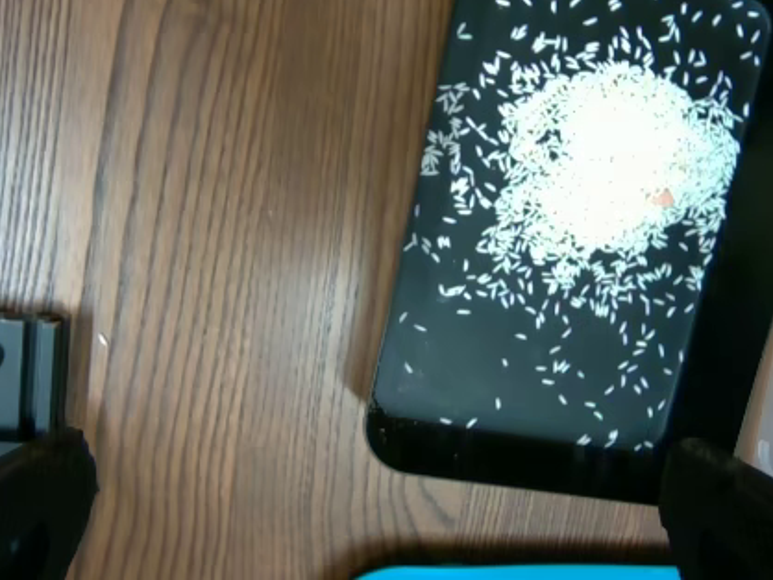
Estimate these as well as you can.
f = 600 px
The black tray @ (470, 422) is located 0.233 m from the end effector's fingertips.
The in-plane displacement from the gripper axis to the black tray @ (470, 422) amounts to 0.048 m right and 0.149 m down.
